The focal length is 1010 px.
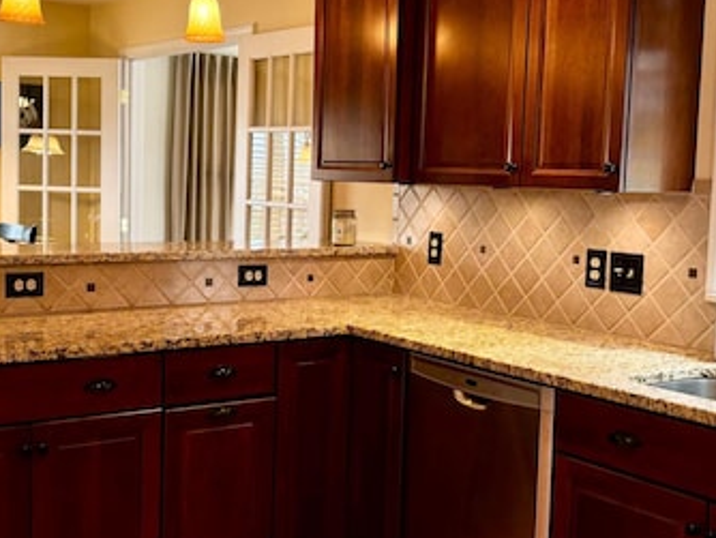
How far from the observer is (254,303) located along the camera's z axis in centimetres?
369

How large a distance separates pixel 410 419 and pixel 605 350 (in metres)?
0.62

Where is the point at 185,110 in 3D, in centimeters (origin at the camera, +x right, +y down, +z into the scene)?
(-117, -107, 682)

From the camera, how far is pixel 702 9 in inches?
118

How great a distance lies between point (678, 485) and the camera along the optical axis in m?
2.34

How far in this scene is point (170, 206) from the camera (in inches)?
266

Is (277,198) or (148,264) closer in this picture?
(148,264)

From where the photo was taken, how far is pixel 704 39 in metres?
3.00

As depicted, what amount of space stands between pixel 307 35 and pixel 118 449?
2.42 meters

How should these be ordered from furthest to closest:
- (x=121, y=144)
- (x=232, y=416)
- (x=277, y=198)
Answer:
(x=121, y=144) → (x=277, y=198) → (x=232, y=416)

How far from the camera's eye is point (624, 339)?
126 inches

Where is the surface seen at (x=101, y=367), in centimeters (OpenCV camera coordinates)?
(-71, 27, 281)

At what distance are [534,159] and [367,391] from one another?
0.90 m

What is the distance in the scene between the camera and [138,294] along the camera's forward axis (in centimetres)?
343

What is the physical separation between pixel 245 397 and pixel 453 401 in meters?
0.64

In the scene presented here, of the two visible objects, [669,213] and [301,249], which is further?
[301,249]

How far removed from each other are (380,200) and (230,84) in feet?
10.0

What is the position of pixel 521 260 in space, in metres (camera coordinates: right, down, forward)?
(0.58, -0.03, 3.58)

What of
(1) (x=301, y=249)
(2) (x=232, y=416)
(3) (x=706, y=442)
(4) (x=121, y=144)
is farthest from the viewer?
(4) (x=121, y=144)

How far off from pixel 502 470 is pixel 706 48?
1376 millimetres

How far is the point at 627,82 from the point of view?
112 inches

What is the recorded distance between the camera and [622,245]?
3251 millimetres

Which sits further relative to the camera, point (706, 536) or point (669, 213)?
point (669, 213)
